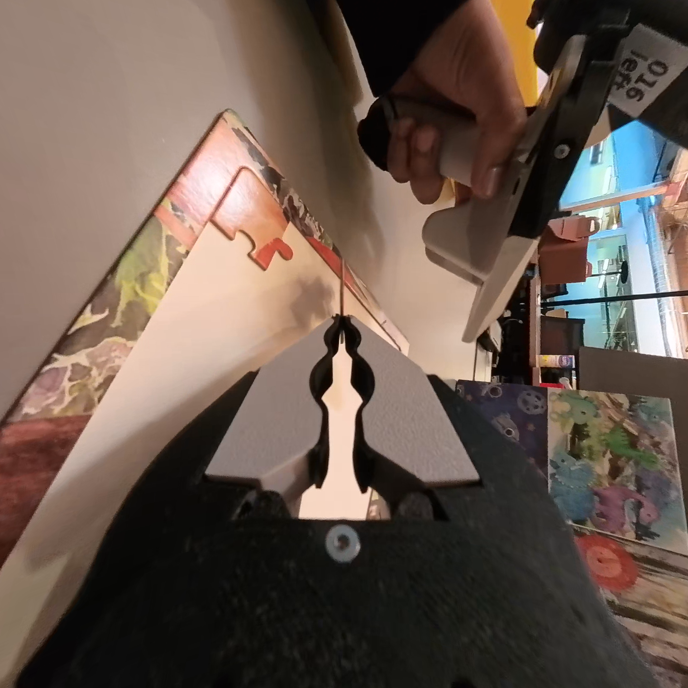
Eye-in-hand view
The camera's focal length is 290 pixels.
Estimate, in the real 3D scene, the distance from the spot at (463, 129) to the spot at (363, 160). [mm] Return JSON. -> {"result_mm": 77}
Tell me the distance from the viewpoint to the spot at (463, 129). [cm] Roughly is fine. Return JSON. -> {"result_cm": 16}
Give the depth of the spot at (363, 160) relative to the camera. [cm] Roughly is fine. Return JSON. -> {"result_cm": 22}
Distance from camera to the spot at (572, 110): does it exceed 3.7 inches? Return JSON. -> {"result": true}
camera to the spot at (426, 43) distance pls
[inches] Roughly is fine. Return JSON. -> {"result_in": 6}
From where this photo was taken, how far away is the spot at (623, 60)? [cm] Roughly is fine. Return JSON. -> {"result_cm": 15}
